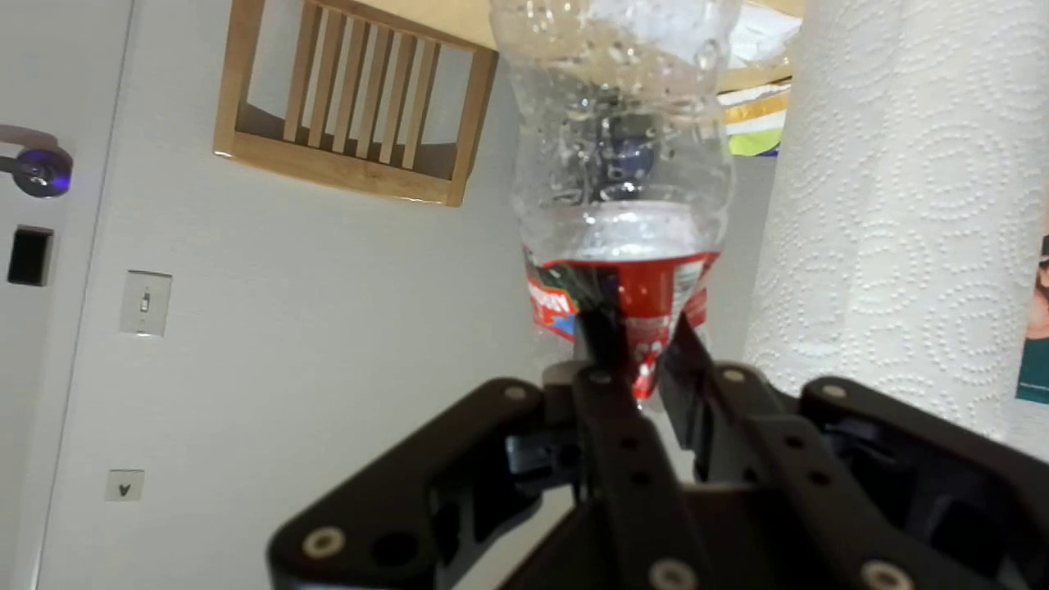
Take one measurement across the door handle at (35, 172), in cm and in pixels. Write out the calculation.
Actual size ≈ 8.4 cm
Endpoints: (35, 149), (35, 197)
Size in the image = 197 - 149 = 48 px
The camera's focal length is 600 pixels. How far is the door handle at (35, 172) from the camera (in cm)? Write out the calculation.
Distance from the camera = focal length · actual size / size in the image = 600 · 8.4 / 48 = 105.0 cm
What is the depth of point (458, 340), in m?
1.320
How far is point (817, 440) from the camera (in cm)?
10.0
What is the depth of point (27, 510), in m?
1.054
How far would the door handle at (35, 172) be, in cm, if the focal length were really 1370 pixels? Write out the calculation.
Distance from the camera = focal length · actual size / size in the image = 1370 · 8.4 / 48 = 239.8 cm
